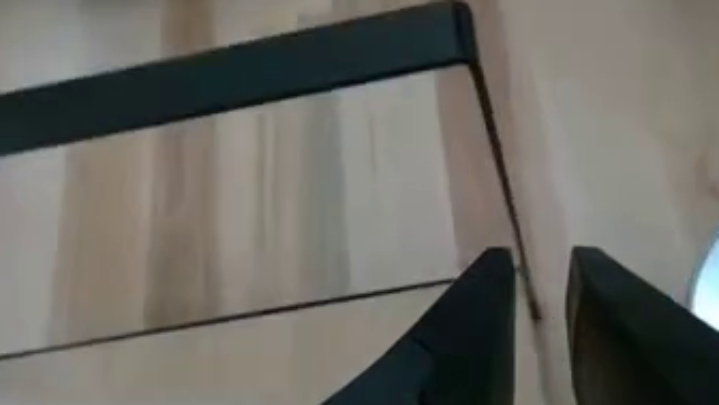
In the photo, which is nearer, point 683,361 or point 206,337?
point 683,361

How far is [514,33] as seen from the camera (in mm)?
302

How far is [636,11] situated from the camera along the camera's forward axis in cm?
28.8

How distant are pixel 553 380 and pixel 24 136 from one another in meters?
0.193

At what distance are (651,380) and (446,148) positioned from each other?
0.764ft

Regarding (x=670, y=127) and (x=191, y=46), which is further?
(x=191, y=46)

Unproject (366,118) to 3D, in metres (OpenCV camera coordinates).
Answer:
(0.005, -0.038, 0.308)

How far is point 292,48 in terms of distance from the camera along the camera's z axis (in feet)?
0.336

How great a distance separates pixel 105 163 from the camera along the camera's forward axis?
34.1 cm

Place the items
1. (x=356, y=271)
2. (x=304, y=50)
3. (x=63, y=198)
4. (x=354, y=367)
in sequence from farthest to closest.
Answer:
1. (x=63, y=198)
2. (x=356, y=271)
3. (x=354, y=367)
4. (x=304, y=50)

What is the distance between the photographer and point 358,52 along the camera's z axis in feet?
0.324

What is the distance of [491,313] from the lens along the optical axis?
7.8 centimetres

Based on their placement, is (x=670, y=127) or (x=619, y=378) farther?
(x=670, y=127)

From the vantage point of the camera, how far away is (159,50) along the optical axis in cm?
35.8

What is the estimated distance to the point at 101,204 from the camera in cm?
33.4

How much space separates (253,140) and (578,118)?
147 millimetres

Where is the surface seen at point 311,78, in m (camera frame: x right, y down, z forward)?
(-0.006, -0.018, 0.099)

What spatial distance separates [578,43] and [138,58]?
0.218 m

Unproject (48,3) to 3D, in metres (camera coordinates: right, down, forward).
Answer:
(-0.164, -0.108, 0.392)

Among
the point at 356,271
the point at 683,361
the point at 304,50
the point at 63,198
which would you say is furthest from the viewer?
the point at 63,198

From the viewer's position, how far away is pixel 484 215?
276 mm

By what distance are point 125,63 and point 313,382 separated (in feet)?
0.690

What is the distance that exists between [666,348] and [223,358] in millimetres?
193
